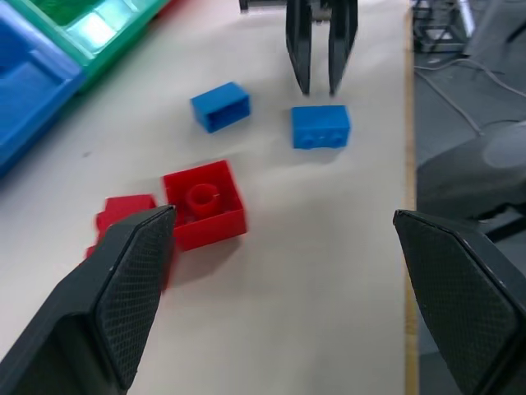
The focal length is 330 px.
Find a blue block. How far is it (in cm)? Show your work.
Location: (219, 107)
Edges: (195, 118), (248, 95)
Size in the image = √((248 − 195)² + (118 − 95)²) = 58 px
Physical size ≈ 3.7 cm
Distance from the camera = focal length × physical size ÷ size in the image = 330 × 3.7 ÷ 58 = 21.1 cm
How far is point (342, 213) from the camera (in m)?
0.16
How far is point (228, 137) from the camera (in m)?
0.20
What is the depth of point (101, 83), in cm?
24.7
